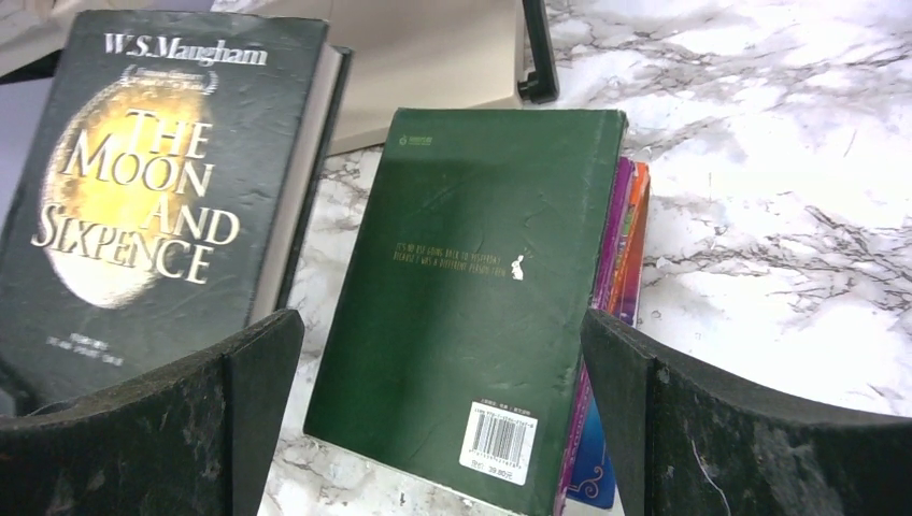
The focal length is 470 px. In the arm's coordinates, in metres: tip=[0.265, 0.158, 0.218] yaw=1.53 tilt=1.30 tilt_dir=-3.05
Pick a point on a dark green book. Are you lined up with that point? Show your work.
Dark green book: at (444, 398)
Going straight down, the gripper lands at: (532, 366)
Error right in the image: about -0.049 m
Error up in the image: about -0.013 m
Image right, in the arm's axes = (cos(yaw), sin(yaw)) = (cos(1.53), sin(1.53)) = (0.041, 0.999)
Image up, in the arm's axes = (-sin(yaw), cos(yaw)) = (-0.999, 0.041)
Move = error right * image right + error up * image up = -0.049 * (0.041, 0.999) + (-0.013) * (-0.999, 0.041) = (0.011, -0.049) m
Target = tip + move = (0.265, 0.158) + (0.011, -0.049) = (0.276, 0.109) m
Distance to move = sqrt(0.011^2 + (-0.049)^2) = 0.050 m
Lined up (within 0.02 m)? 0.050 >= 0.02, so no
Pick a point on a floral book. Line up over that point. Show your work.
Floral book: at (590, 489)
Going straight down, the gripper lands at: (532, 366)
Error right in the image: about 0.011 m
Error up in the image: about -0.061 m
Image right, in the arm's axes = (cos(yaw), sin(yaw)) = (cos(1.53), sin(1.53)) = (0.041, 0.999)
Image up, in the arm's axes = (-sin(yaw), cos(yaw)) = (-0.999, 0.041)
Move = error right * image right + error up * image up = 0.011 * (0.041, 0.999) + (-0.061) * (-0.999, 0.041) = (0.061, 0.008) m
Target = tip + move = (0.265, 0.158) + (0.061, 0.008) = (0.326, 0.166) m
Distance to move = sqrt(0.061^2 + 0.008^2) = 0.062 m
Lined up before the move (within 0.02 m)? 0.062 >= 0.02, so no
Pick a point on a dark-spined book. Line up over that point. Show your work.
Dark-spined book: at (156, 223)
Going straight down, the gripper lands at: (532, 366)
Error right in the image: about -0.128 m
Error up in the image: about 0.054 m
Image right, in the arm's axes = (cos(yaw), sin(yaw)) = (cos(1.53), sin(1.53)) = (0.041, 0.999)
Image up, in the arm's axes = (-sin(yaw), cos(yaw)) = (-0.999, 0.041)
Move = error right * image right + error up * image up = -0.128 * (0.041, 0.999) + 0.054 * (-0.999, 0.041) = (-0.059, -0.126) m
Target = tip + move = (0.265, 0.158) + (-0.059, -0.126) = (0.206, 0.032) m
Distance to move = sqrt((-0.059)^2 + (-0.126)^2) = 0.139 m
Lined up before the move (within 0.02 m)? 0.139 >= 0.02, so no
